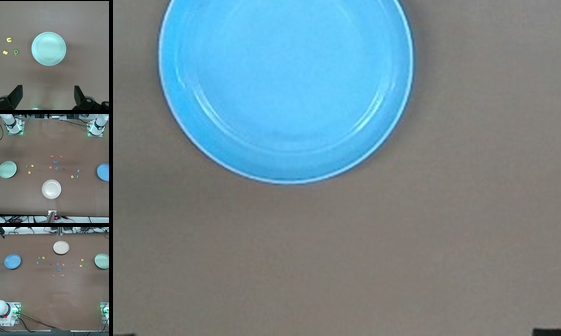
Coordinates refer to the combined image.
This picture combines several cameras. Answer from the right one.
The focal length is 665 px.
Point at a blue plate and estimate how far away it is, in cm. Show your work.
Location: (286, 59)
Endpoints: (157, 59), (414, 59)
Span in pixels = 414 - 157 = 257 px
Physical span ≈ 19.9 cm
Depth = focal length * physical span / span in pixels = 665 * 19.9 / 257 = 51.5 cm
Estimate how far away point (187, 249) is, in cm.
57.1
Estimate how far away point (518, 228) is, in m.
0.58
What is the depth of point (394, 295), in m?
0.59
